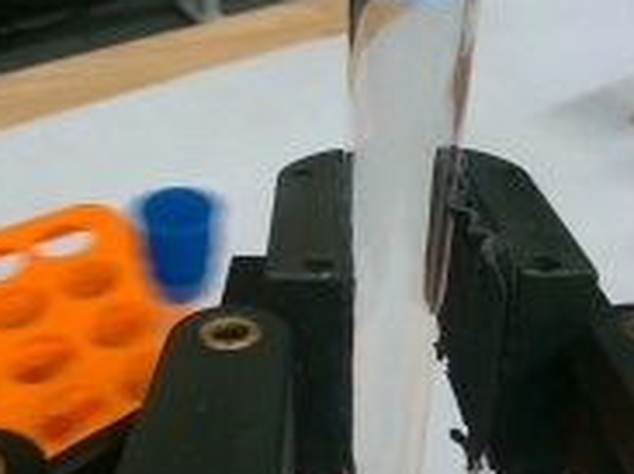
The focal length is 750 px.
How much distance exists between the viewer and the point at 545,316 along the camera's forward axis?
0.244 ft

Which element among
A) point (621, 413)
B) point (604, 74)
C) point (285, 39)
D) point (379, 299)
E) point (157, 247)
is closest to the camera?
point (621, 413)

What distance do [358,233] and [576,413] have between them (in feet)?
0.095

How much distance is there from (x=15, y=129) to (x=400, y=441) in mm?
332

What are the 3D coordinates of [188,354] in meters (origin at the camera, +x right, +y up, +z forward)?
(-0.012, -0.011, 0.070)

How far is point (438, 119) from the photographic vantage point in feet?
0.234

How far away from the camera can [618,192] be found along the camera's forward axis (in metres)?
0.353

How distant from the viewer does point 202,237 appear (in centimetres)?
14.3

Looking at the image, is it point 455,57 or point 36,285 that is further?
point 36,285

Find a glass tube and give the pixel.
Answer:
(407, 205)

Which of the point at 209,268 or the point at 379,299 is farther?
the point at 209,268

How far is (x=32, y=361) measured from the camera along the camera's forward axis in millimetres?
207

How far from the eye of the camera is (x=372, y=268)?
83 millimetres

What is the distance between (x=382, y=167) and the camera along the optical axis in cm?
7.5

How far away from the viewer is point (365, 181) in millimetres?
77

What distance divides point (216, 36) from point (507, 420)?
46.8 cm

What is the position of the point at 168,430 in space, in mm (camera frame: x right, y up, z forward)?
(-12, -15, 60)
